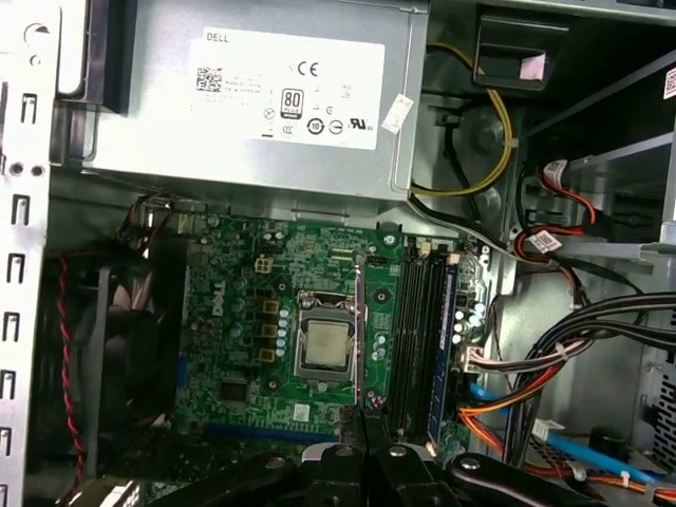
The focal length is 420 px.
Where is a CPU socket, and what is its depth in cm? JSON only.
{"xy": [324, 338], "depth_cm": 31.1}
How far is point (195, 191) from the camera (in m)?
0.231
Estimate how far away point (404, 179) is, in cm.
17.1
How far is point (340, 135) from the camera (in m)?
0.170
